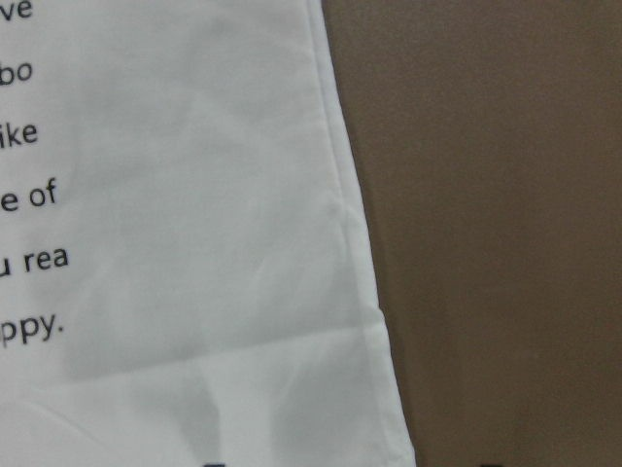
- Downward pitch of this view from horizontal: 87 deg
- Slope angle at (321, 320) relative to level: 0 deg
